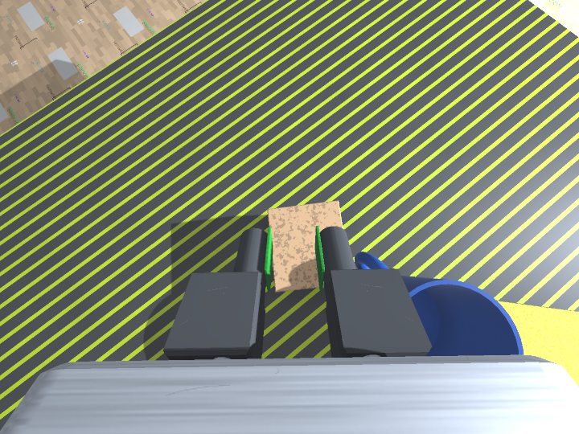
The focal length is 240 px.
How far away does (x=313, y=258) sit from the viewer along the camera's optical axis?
210 mm

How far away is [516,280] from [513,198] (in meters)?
0.09

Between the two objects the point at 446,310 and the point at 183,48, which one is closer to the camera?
the point at 446,310

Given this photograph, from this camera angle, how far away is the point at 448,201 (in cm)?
26.4

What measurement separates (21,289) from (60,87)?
125.7cm

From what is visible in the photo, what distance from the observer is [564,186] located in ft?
0.86

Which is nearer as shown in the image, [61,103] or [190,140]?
[190,140]

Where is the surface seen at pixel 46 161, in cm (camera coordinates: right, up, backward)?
(-30.4, 6.9, -30.0)

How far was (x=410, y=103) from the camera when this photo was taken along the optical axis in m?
0.29

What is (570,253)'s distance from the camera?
247 millimetres

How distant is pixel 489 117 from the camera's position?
0.924ft

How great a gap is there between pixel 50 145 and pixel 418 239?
45.8cm

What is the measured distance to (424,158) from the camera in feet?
0.90

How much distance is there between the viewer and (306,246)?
213 mm

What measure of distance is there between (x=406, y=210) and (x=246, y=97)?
0.24m

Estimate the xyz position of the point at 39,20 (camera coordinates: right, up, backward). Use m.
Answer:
(-1.200, 0.942, -1.153)

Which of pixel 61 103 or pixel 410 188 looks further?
pixel 61 103
